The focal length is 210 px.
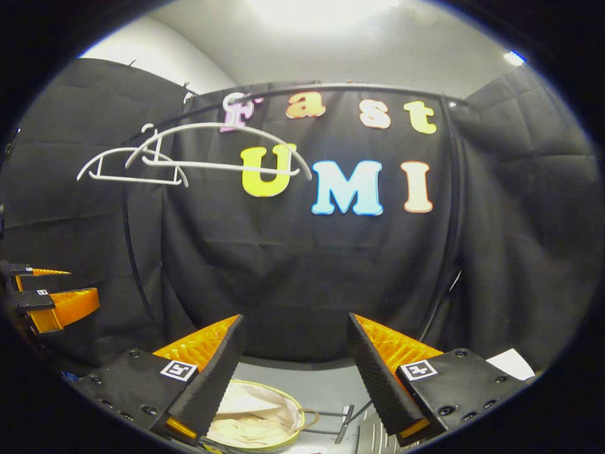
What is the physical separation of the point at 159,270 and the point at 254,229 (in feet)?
2.189

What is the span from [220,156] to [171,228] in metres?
0.557

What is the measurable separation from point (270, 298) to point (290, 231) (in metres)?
0.398

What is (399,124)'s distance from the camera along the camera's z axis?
36.29 inches

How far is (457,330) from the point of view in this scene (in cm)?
71.8

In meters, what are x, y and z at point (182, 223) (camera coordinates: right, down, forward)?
(-0.682, -0.028, 1.033)

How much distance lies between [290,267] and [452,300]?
2.952ft

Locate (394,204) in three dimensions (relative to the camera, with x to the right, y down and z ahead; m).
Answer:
(0.439, -0.124, 0.914)

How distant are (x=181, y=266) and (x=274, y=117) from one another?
110.5 centimetres

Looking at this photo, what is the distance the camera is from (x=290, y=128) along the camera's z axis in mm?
1014

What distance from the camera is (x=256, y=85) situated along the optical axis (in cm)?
105.2

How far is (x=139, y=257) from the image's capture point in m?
0.834

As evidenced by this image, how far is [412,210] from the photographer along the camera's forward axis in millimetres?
896

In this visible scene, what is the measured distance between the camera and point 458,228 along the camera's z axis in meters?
0.817

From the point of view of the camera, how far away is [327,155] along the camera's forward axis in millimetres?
974

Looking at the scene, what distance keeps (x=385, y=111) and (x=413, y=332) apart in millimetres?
1440

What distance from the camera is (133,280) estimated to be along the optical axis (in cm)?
80.8

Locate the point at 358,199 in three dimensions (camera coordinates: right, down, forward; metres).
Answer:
(0.262, -0.146, 0.942)
